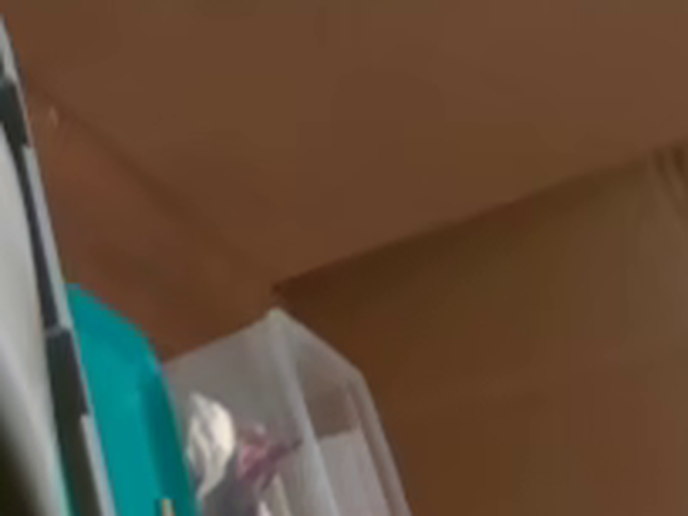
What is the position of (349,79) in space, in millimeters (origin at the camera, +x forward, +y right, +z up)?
(868, 1, 139)

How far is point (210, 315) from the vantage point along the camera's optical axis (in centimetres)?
94.9

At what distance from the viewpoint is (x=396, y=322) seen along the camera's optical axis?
1.372 meters

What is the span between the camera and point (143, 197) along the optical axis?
0.865 metres

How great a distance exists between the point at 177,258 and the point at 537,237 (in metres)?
0.578

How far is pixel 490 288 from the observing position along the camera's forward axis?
1.362 meters

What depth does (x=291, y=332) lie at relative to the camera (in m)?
0.765

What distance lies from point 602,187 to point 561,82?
38.2cm

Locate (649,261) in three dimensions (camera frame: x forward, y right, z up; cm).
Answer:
(133.8, 32.9, -0.1)

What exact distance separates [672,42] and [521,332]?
0.451m

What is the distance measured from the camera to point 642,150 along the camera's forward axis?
1.255 m

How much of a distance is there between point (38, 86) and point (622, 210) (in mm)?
817

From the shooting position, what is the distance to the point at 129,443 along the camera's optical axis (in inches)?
25.17

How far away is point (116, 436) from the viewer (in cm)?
62.5

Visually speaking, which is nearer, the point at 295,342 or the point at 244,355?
the point at 244,355

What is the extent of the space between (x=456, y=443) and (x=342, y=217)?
0.327m

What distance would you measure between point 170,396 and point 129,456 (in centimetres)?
8.7

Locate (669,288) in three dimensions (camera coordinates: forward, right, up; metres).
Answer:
(1.331, 0.347, -0.031)

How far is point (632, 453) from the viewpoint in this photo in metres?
1.307
